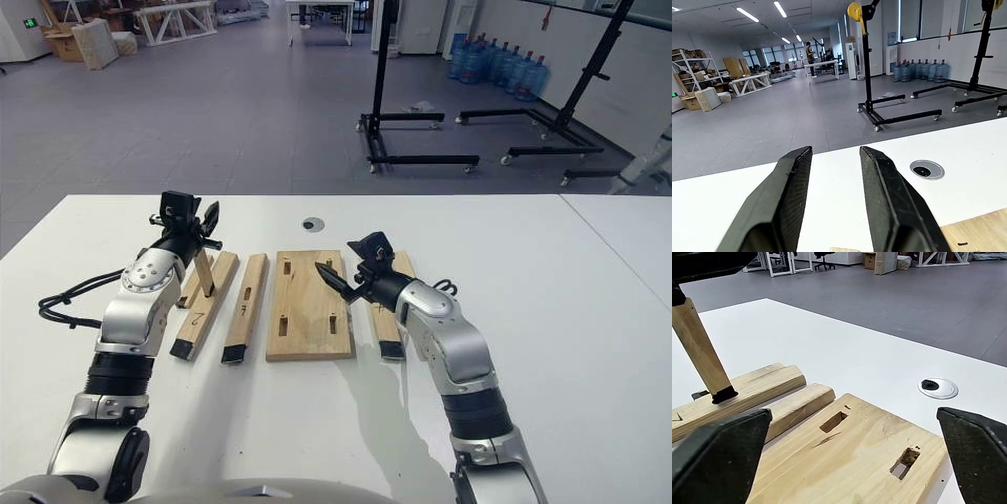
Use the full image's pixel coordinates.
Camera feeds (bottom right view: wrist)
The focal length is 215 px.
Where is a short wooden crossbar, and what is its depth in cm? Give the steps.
Location: (700, 349)
Endpoints: (677, 306), (724, 399)
Size in the image = sqrt((724 - 677)^2 + (399 - 306)^2) = 104 px
Physical size: about 11.3 cm
Depth = focal length * physical size / size in the image = 215 * 11.3 / 104 = 23.4 cm
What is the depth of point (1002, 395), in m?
0.300
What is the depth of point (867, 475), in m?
0.181
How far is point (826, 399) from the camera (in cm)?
28.7
